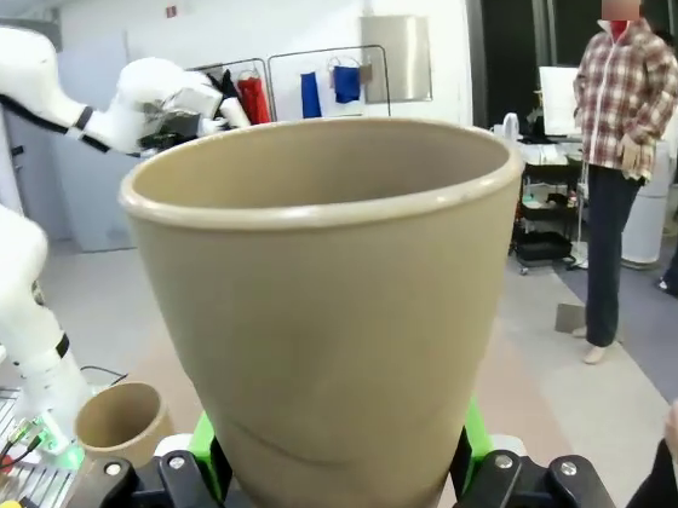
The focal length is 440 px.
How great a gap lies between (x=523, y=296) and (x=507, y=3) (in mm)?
2956

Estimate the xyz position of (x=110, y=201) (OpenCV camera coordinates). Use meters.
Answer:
(-2.069, -0.498, 3.594)

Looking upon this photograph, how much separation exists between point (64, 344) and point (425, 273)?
2.509 feet

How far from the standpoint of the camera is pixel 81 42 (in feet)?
11.060

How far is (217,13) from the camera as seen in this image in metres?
3.381

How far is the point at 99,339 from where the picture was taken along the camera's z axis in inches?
92.05

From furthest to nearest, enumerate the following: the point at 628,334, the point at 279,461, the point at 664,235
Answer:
1. the point at 664,235
2. the point at 628,334
3. the point at 279,461

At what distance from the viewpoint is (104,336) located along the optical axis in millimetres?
2364

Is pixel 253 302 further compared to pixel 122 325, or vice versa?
pixel 122 325

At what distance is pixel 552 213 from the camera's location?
246.4 cm

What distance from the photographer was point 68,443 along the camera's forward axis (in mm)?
616

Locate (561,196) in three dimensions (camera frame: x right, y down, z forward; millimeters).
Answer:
(1427, -382, 2556)

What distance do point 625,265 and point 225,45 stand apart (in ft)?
11.886

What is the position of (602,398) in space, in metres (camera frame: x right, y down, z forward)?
(1.095, 0.584, 1.514)

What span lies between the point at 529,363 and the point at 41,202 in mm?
4823

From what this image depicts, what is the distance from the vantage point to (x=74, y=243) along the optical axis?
4.155m

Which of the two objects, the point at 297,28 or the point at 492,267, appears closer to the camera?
the point at 492,267

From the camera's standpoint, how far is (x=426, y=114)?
378.2cm

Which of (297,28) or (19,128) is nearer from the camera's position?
(297,28)

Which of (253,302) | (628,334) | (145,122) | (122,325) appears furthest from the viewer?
(122,325)

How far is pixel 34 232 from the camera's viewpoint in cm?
62.2

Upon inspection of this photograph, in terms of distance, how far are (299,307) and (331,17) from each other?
13.000ft

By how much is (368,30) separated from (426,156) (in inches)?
153.45
